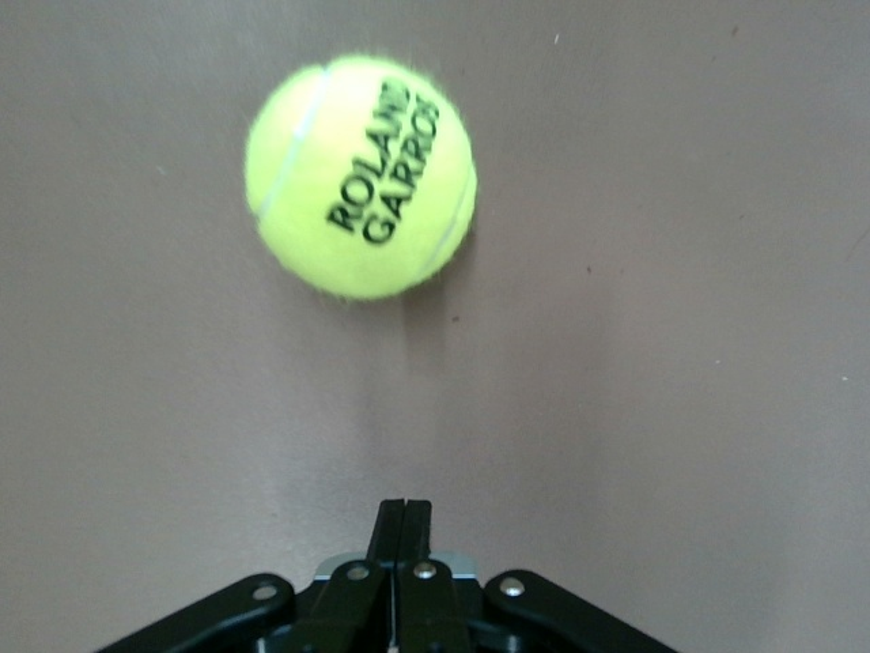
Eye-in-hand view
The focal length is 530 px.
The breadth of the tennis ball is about 0.065m.
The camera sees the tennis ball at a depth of 0.132m.
